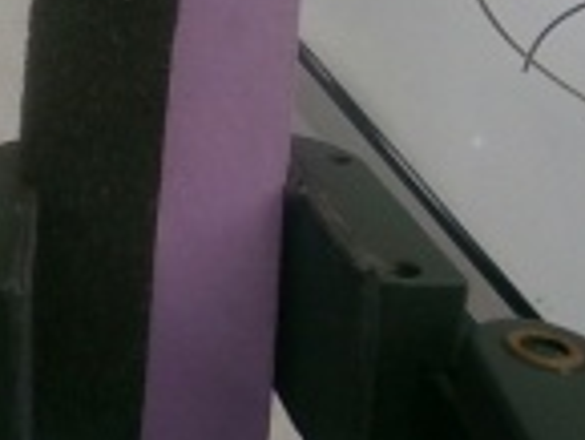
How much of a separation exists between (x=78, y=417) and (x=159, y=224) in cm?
2.2

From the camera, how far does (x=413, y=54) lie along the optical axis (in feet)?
0.659

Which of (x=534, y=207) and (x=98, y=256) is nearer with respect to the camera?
(x=98, y=256)

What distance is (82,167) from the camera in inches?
3.49

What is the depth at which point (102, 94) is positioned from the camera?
0.088 meters

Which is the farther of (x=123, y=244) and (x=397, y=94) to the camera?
(x=397, y=94)

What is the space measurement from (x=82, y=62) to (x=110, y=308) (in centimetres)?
2.6

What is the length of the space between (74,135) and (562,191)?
0.415 feet

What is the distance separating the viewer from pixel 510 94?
0.195 meters

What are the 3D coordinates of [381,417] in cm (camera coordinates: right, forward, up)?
(0.7, 8.1, -1.7)

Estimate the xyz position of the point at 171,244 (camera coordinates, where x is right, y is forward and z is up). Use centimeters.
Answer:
(-1.2, 9.0, -0.2)

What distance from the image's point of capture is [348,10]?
205 millimetres

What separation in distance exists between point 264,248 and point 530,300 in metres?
0.109

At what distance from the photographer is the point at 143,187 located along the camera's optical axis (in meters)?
0.089

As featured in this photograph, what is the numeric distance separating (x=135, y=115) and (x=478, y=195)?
4.65 inches

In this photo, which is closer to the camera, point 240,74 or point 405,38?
point 240,74

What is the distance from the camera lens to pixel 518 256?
0.629 feet

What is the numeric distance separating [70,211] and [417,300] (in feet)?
0.114

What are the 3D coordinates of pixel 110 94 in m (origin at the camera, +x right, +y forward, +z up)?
(-0.019, 0.088, 0.013)

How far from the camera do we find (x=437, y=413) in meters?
0.081

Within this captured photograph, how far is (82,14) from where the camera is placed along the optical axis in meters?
0.088
